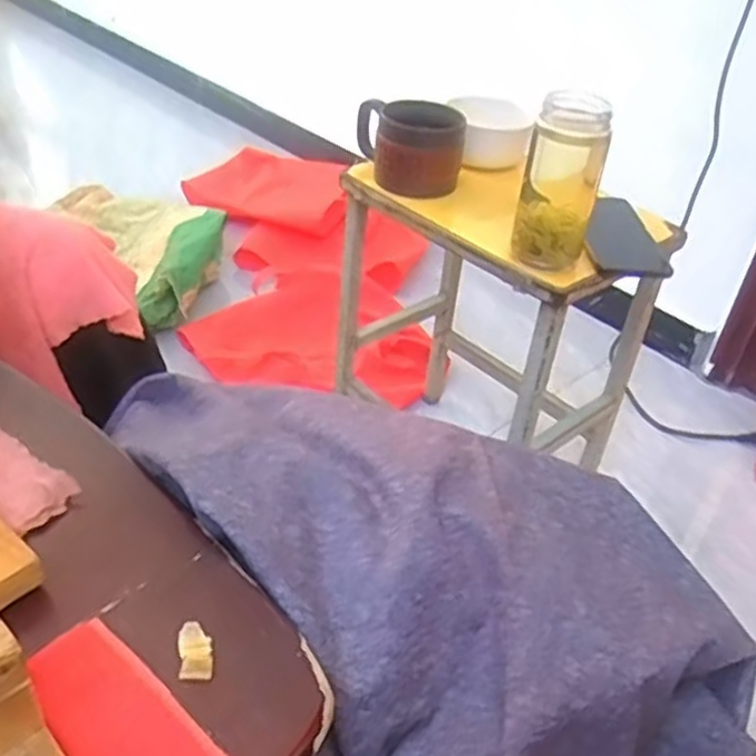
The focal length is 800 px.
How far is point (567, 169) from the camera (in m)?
0.694
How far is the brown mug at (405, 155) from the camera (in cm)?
87.6
